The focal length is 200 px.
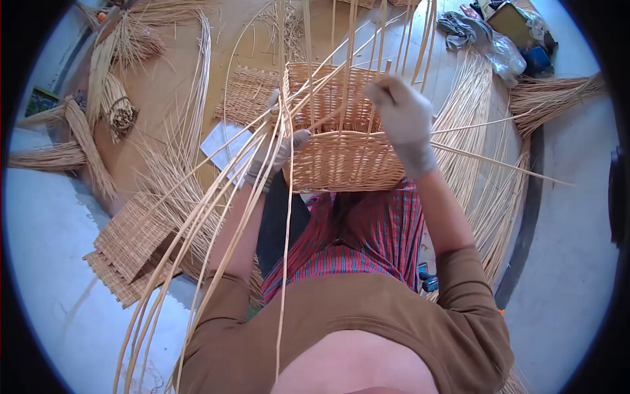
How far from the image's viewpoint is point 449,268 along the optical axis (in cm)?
27.0

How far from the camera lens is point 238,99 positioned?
83.4 cm

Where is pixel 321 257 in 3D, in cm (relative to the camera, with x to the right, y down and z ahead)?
(1.4, 15.4, 49.8)

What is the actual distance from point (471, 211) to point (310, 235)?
38.38 inches

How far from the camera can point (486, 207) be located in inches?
35.33

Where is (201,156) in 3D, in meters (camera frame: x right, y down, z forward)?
(-0.545, -0.194, 0.841)

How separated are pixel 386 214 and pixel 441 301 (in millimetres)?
302

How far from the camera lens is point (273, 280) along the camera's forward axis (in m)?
0.483

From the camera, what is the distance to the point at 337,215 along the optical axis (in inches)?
30.30

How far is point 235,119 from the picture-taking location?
2.790 feet

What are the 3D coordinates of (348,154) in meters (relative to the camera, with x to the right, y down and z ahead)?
(0.071, -0.092, 0.432)

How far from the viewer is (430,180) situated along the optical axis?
0.267 meters

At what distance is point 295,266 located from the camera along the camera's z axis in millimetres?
481

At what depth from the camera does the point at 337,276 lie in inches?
11.15
